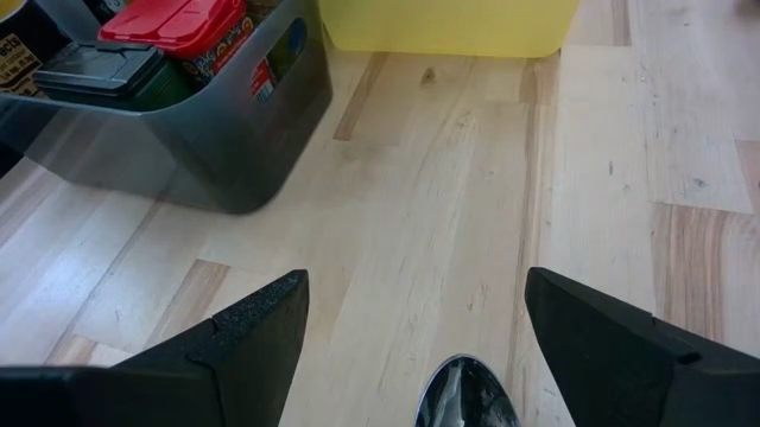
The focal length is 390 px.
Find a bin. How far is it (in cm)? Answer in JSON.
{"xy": [204, 153], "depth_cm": 17.9}
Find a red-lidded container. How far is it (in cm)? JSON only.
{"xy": [198, 30], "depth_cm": 17.1}
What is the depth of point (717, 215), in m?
0.177
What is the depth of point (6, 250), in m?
0.227
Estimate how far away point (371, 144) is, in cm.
23.4
